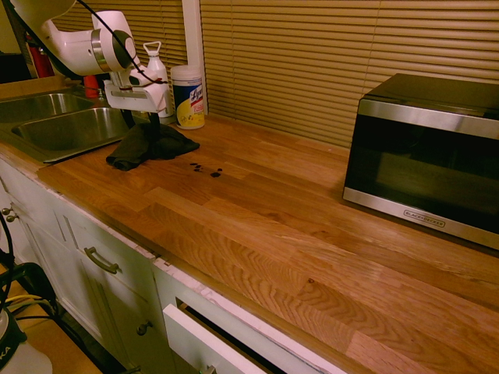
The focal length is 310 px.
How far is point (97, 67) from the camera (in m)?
0.71
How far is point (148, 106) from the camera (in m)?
0.85
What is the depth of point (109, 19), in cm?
72.5
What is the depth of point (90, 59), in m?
0.70
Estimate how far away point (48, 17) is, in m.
0.54
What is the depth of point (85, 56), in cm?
69.2
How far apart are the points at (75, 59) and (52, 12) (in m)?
0.18
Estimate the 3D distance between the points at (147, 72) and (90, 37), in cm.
16.2
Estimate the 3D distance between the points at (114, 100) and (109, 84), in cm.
4.5
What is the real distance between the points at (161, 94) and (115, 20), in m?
0.20
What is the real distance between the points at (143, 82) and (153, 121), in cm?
12.1
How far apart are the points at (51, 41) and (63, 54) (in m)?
0.05
